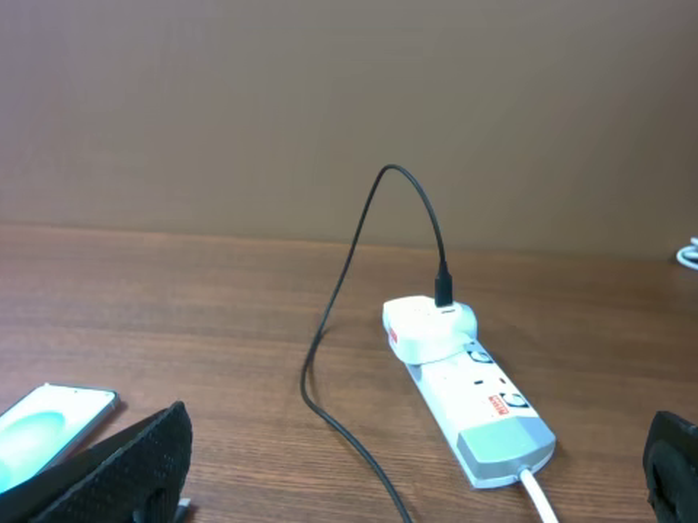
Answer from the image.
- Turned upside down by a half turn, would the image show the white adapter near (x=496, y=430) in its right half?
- no
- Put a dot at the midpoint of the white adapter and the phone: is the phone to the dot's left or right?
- left
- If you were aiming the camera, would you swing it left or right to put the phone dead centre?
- left
